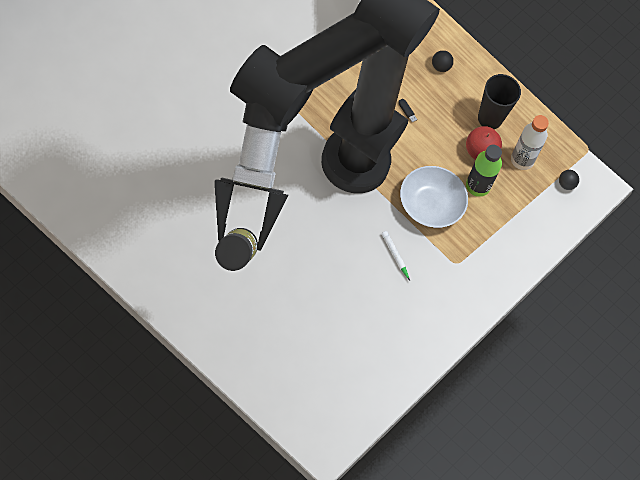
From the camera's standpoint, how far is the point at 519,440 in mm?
5323

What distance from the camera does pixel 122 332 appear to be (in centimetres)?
528.8

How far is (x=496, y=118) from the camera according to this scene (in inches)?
192.11

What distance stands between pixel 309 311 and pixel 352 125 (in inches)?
13.93

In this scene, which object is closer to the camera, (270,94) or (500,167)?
(270,94)

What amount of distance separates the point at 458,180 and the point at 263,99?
2.160ft

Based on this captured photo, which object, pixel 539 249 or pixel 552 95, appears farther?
pixel 552 95

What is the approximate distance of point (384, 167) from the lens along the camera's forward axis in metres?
4.82

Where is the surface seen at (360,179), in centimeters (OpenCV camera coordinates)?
(7.7, -11.5, 479.6)

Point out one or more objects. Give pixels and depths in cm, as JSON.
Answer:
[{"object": "bowl", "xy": [434, 196], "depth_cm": 484.1}, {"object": "bottle", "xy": [236, 249], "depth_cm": 425.4}]

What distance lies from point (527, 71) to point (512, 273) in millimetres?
1037

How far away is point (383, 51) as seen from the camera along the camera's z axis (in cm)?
431.4

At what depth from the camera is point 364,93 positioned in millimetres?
4508

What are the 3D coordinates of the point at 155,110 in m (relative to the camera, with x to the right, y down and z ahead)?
(-0.314, -0.247, 4.832)

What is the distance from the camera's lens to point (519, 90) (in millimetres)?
4846

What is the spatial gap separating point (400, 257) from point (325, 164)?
229 mm

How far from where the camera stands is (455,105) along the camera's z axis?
194.56 inches

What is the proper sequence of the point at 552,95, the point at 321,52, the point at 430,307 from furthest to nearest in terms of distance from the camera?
1. the point at 552,95
2. the point at 430,307
3. the point at 321,52
